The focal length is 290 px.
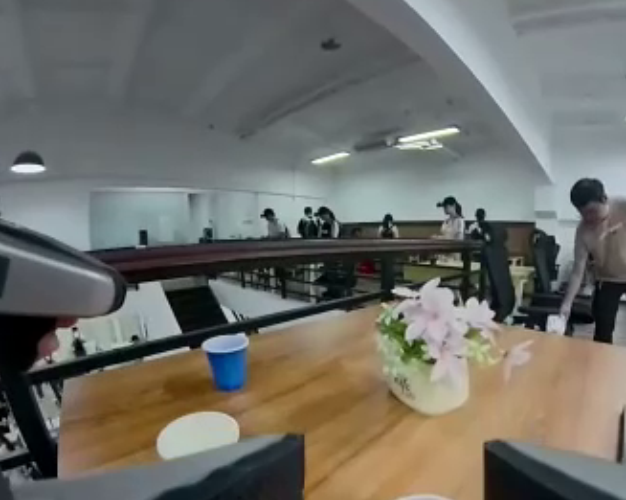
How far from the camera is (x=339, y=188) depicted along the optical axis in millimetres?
6180

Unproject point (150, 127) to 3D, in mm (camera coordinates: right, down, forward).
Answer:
(-3078, -2301, 5265)

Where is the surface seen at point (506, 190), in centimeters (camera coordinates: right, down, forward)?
(361.1, -127.3, 476.0)

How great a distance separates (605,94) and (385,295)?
195.05 inches

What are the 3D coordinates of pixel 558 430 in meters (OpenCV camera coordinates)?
(0.321, 0.239, 0.249)

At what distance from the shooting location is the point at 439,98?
4.260m

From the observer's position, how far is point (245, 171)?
6.287 m

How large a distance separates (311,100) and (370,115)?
118.3 cm

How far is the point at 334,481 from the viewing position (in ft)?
0.808

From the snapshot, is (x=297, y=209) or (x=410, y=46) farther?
(x=297, y=209)

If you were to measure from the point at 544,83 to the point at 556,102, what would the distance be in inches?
24.49

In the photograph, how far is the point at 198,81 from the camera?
4.344 metres

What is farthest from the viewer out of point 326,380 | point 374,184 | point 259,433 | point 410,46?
point 374,184

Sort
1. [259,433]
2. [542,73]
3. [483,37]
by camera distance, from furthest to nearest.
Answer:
[542,73], [483,37], [259,433]

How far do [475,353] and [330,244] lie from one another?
768 mm

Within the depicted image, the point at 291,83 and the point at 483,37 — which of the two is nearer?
the point at 483,37

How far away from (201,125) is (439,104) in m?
4.519

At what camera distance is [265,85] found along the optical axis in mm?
4480

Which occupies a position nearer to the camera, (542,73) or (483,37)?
(483,37)

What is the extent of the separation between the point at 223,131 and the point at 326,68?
299.4 centimetres

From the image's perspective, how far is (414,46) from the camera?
1535mm

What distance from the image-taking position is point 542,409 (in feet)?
0.994

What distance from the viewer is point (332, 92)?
171.69 inches
